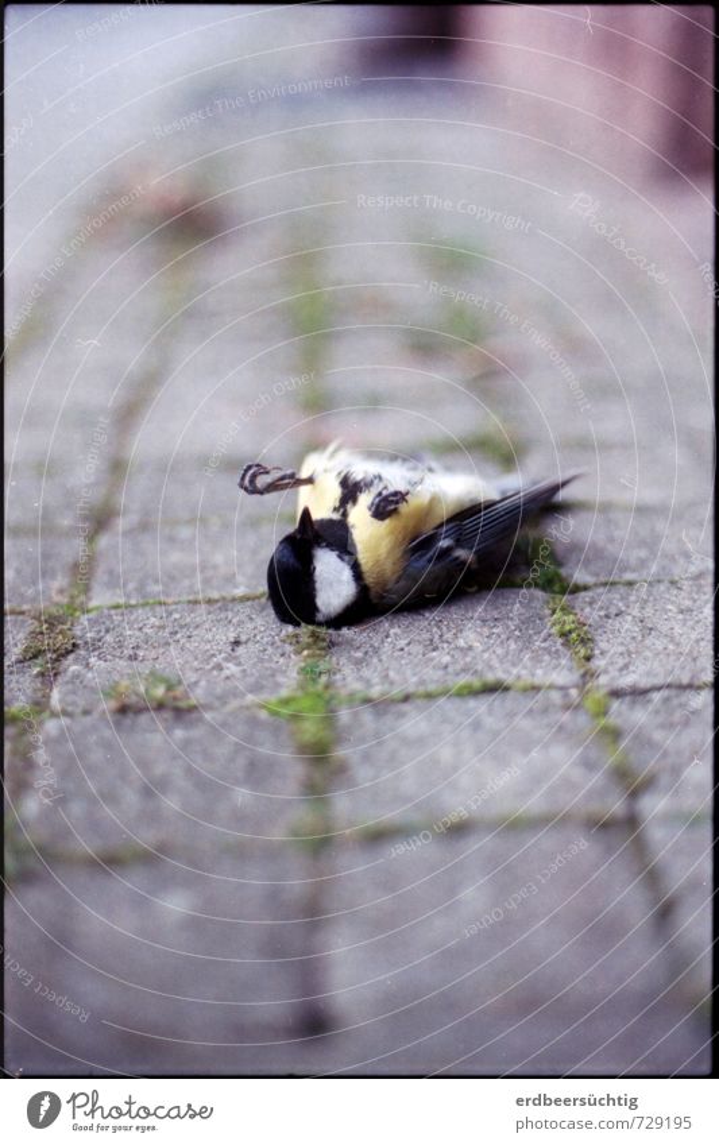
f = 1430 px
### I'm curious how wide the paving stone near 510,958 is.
0.089 m

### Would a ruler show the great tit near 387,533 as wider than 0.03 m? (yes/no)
yes

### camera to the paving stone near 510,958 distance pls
0.377 m

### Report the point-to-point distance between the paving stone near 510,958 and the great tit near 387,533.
0.141 m

